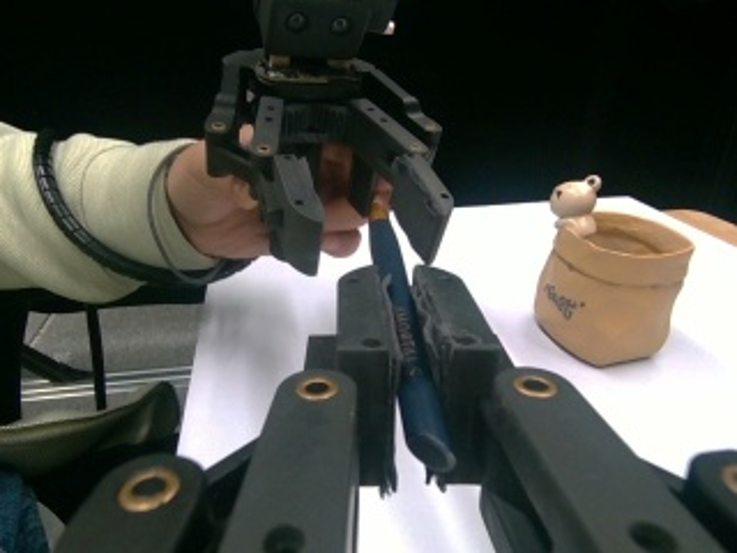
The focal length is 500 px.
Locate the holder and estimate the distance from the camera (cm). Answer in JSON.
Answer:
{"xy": [613, 291], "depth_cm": 29.2}

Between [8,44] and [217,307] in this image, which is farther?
[8,44]

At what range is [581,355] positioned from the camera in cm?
31.5

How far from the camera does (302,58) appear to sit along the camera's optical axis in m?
0.22

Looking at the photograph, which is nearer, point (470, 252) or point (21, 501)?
point (21, 501)

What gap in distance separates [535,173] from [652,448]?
1.01 m

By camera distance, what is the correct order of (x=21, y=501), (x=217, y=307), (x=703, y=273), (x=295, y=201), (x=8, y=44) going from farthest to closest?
(x=8, y=44)
(x=703, y=273)
(x=217, y=307)
(x=21, y=501)
(x=295, y=201)

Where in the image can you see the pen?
(408, 346)

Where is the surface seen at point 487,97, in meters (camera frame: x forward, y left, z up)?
(1.070, -0.251, 0.380)

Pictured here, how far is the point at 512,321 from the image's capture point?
361 millimetres

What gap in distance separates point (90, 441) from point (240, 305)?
0.14 metres

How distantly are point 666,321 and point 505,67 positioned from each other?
0.89 meters

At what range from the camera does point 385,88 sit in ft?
0.75

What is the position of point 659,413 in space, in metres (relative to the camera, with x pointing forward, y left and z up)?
(0.277, -0.159, -0.075)

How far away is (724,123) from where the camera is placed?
1.25 meters

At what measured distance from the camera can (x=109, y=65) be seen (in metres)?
0.92

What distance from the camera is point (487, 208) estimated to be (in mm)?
584

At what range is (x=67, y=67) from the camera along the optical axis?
910 mm

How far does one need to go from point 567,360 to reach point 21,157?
36.7 centimetres
